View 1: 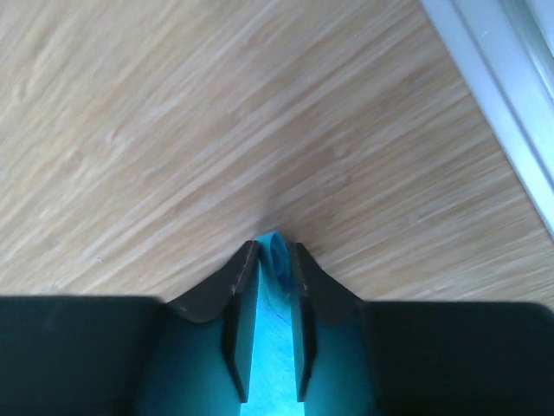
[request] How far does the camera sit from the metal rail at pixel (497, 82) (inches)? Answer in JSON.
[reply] {"value_in": 4.4}
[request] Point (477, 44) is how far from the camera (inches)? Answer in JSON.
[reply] {"value_in": 4.3}
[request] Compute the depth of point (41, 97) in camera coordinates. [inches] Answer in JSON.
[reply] {"value_in": 6.4}
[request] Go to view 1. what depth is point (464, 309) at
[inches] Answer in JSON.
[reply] {"value_in": 1.4}
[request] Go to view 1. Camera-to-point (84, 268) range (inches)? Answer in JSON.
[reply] {"value_in": 7.6}
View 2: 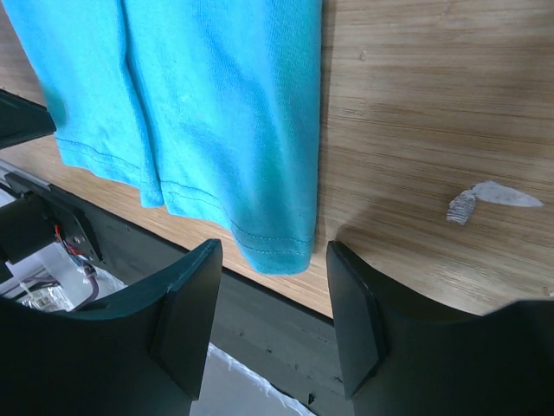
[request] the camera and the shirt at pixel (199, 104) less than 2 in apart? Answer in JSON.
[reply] {"value": false}
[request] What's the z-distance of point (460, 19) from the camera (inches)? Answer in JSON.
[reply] {"value_in": 3.2}
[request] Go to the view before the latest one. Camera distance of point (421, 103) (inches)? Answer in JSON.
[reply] {"value_in": 4.7}
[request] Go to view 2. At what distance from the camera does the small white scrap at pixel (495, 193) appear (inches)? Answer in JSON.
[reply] {"value_in": 3.9}
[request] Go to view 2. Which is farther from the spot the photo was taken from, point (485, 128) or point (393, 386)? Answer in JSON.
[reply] {"value": "point (485, 128)"}
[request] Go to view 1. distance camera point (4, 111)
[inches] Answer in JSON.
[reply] {"value_in": 6.7}
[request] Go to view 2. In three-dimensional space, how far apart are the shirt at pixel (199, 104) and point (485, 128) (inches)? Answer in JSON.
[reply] {"value_in": 4.2}
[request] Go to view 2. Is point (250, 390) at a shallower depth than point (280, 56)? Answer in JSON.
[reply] {"value": false}
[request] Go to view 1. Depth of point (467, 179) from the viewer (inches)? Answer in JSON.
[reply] {"value_in": 4.9}
